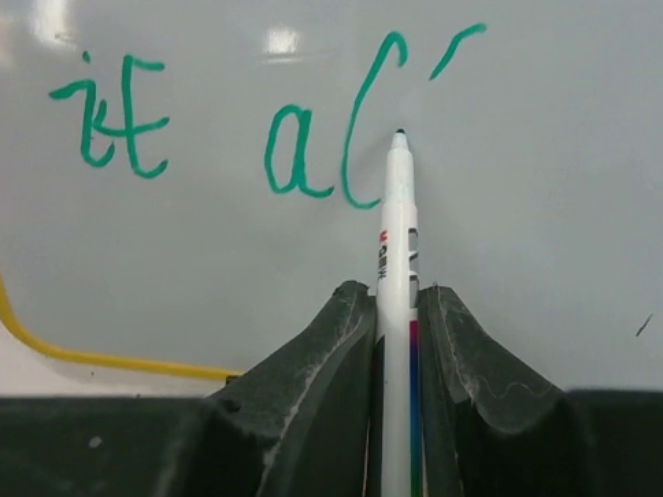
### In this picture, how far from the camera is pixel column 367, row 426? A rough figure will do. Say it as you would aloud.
Eleven centimetres

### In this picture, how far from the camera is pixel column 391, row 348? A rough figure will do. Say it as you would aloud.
Twelve centimetres

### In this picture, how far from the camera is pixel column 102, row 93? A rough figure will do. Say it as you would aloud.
Nineteen centimetres

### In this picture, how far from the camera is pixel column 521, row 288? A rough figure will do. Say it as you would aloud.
Twenty centimetres

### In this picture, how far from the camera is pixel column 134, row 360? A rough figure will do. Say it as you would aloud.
Twenty-five centimetres

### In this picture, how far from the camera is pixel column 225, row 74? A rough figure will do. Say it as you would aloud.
Eighteen centimetres

